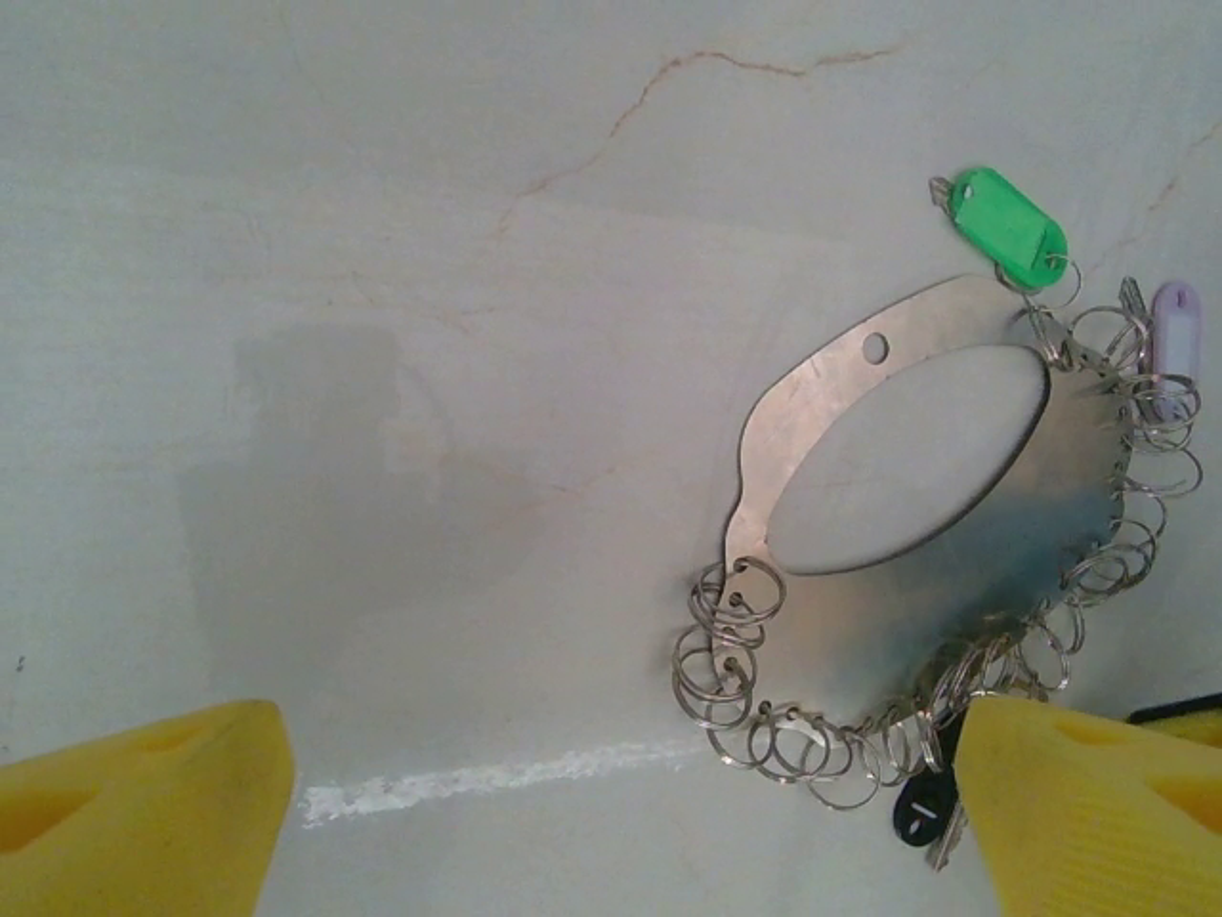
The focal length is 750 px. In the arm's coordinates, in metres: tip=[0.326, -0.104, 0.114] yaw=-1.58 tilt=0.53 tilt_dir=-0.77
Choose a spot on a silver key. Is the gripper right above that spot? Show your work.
Silver key: at (940, 854)
Spot straight below the gripper: (477, 577)
Gap right in the image ≈ 0.150 m
Gap up in the image ≈ -0.108 m
Image right, in the arm's axes = (cos(yaw), sin(yaw)) = (cos(-1.58), sin(-1.58)) = (-0.009, -1.000)
Image up, in the arm's axes = (-sin(yaw), cos(yaw)) = (1.000, -0.009)
Move = gap right * image right + gap up * image up = 0.150 * (-0.009, -1.000) + (-0.108) * (1.000, -0.009) = (-0.109, -0.149) m
Target = tip + move = (0.326, -0.104) + (-0.109, -0.149) = (0.217, -0.253) m
Distance to move = sqrt((-0.109)^2 + (-0.149)^2) = 0.185 m
Lined up (within 0.02 m)? 0.185 >= 0.02, so no
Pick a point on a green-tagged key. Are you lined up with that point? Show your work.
Green-tagged key: at (986, 209)
Spot straight below the gripper: (477, 577)
Gap right in the image ≈ 0.153 m
Gap up in the image ≈ 0.097 m
Image right, in the arm's axes = (cos(yaw), sin(yaw)) = (cos(-1.58), sin(-1.58)) = (-0.009, -1.000)
Image up, in the arm's axes = (-sin(yaw), cos(yaw)) = (1.000, -0.009)
Move = gap right * image right + gap up * image up = 0.153 * (-0.009, -1.000) + 0.097 * (1.000, -0.009) = (0.096, -0.154) m
Target = tip + move = (0.326, -0.104) + (0.096, -0.154) = (0.422, -0.258) m
Distance to move = sqrt(0.096^2 + (-0.154)^2) = 0.181 m
Lined up (within 0.02 m)? 0.181 >= 0.02, so no
